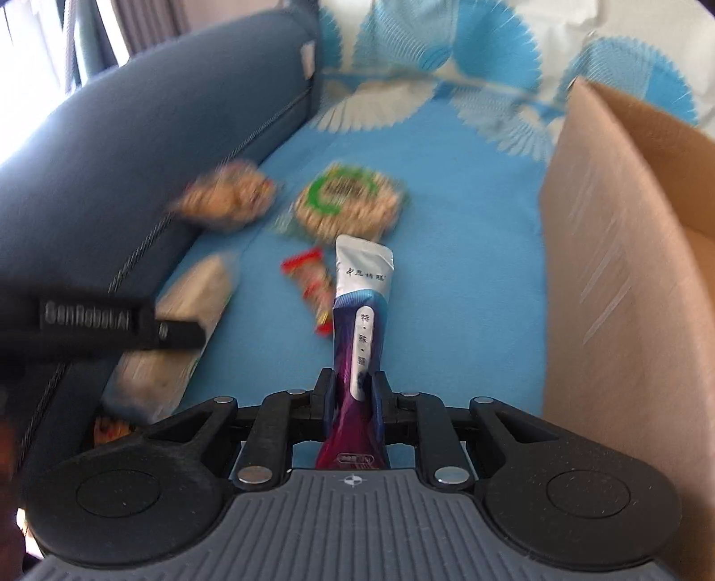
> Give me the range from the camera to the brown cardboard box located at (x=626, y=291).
4.0in
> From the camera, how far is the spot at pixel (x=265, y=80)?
12.4in
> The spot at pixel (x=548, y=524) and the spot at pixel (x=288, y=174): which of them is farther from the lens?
the spot at pixel (x=288, y=174)
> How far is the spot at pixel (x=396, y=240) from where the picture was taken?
10.0in
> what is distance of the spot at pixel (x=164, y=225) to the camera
9.6in
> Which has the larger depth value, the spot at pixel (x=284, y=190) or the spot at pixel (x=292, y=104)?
the spot at pixel (x=292, y=104)
